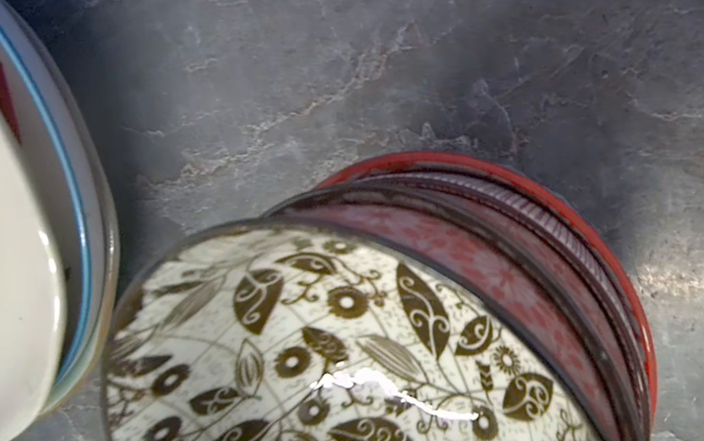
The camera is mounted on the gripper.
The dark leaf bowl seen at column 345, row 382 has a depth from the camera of seven inches.
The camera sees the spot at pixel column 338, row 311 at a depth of six inches.
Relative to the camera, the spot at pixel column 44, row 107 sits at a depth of nine inches.
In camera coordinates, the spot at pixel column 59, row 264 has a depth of nine inches.
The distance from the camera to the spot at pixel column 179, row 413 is six inches.
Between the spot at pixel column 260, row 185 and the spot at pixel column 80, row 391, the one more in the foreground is the spot at pixel column 260, row 185.
